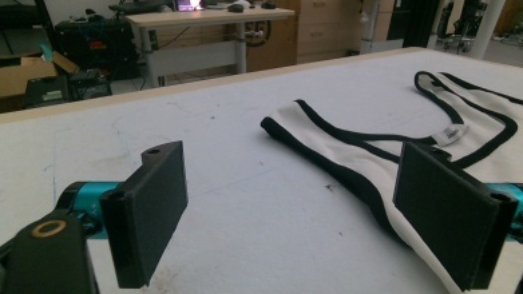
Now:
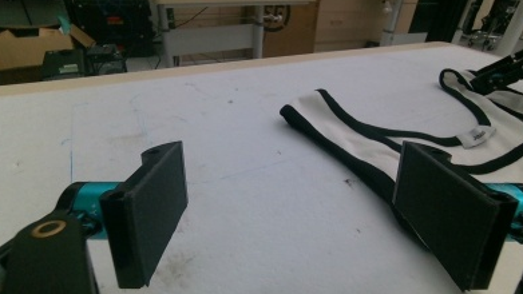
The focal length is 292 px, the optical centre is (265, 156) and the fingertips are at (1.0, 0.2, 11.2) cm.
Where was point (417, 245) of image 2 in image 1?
[399, 245]
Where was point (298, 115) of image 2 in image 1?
[279, 126]
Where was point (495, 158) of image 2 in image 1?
[468, 154]
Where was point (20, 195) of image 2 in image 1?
[2, 225]
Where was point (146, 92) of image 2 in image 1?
[129, 114]
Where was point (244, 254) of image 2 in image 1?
[229, 265]
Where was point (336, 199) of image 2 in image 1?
[318, 205]
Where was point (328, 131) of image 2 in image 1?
[308, 140]
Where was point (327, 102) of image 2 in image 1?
[305, 111]
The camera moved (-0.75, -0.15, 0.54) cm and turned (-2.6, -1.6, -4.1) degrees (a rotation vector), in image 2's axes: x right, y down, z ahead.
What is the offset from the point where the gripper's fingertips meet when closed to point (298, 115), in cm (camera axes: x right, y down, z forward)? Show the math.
Same point in image 1: (279, 126)
Lens distortion: small
Corrected for the turn = (279, 126) rotated by (2.6, 1.6, 4.1) degrees = (290, 114)
Shift in x = 290 - 298 = -8 px, too small to triangulate
Depth: about 25.4 cm
Right of the camera = (x - centre x) * depth / focal length = (298 - 265) * 25.4 / 292 = 2.9 cm
Down from the camera = (y - centre y) * depth / focal length = (115 - 156) * 25.4 / 292 = -3.6 cm
Offset = (right, down, depth) - fingertips = (2.9, -3.6, 25.4) - (1.0, 0.2, 11.2) = (1.9, -3.8, 14.2) cm
Between the fingers? no
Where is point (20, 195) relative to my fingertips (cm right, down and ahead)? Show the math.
Same point in image 1: (2, 225)
Lens distortion: small
Corrected for the turn = (2, 225) rotated by (2.6, 1.6, 4.1) degrees = (15, 192)
Shift in x = 15 - 20 = -5 px, too small to triangulate
Depth: about 17.8 cm
Right of the camera: about -15.1 cm
Down from the camera: about 2.4 cm
Offset = (right, down, depth) - fingertips = (-15.1, 2.4, 17.8) - (1.0, 0.2, 11.2) = (-16.1, 2.2, 6.6) cm
Between the fingers? no
